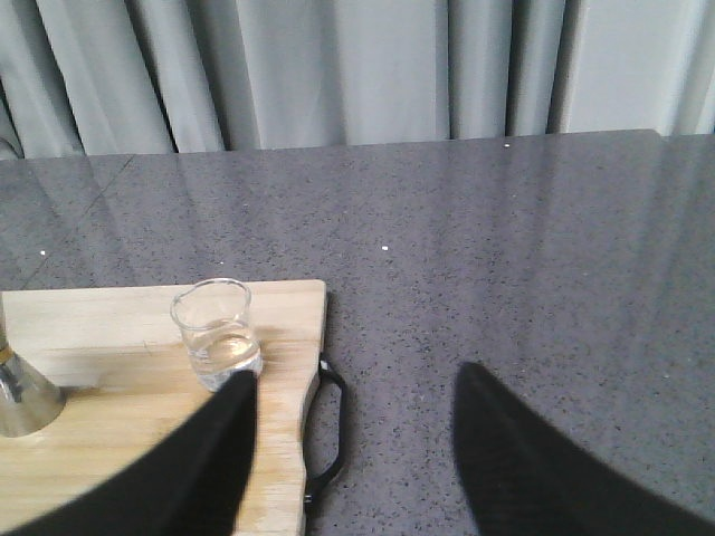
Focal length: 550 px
**Question:** Need the farther of the black handle at column 325, row 429 and the point at column 446, row 221 from the camera.
**Answer:** The point at column 446, row 221.

**Question:** Which is nearest the camera out of the point at column 562, row 314 and the point at column 687, row 487?
**Answer:** The point at column 687, row 487.

**Question:** depth of the point at column 56, row 123
**Answer:** About 70.4 cm.

**Question:** How far from the camera would you say the point at column 82, row 170 is?
**Answer:** About 69.4 cm.

**Question:** Along the viewing direction, how far away is the point at column 264, row 366?
**Answer:** About 37.1 cm.

**Question:** From the point at column 56, row 123, how far is the black handle at column 325, row 429?
**Answer:** About 58.2 cm.

**Question:** How much distance separates the camera from the point at column 106, row 143?
**Answer:** About 72.1 cm.

